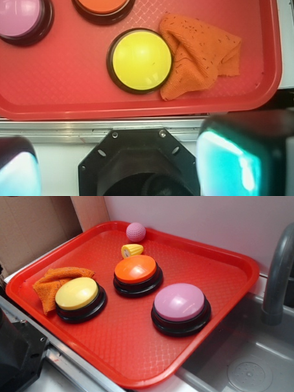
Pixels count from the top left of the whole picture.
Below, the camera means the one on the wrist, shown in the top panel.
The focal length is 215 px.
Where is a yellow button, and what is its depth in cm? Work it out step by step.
Location: (141, 61)
Edges: (139, 28), (139, 94)
Apparent size = 94 − 28 = 66 px
Actual size ≈ 8.2 cm
Depth = focal length × actual size ÷ apparent size = 215 × 8.2 ÷ 66 = 26.7 cm
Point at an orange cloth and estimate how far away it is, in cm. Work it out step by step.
Location: (199, 53)
Edges: (199, 21), (201, 90)
Apparent size = √((201 − 199)² + (90 − 21)²) = 69 px
Actual size ≈ 8.8 cm
Depth = focal length × actual size ÷ apparent size = 215 × 8.8 ÷ 69 = 27.4 cm
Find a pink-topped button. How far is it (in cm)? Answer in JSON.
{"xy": [15, 9], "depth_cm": 26.0}
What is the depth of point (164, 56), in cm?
25.8
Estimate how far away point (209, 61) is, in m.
0.258
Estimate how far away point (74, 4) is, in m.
0.278
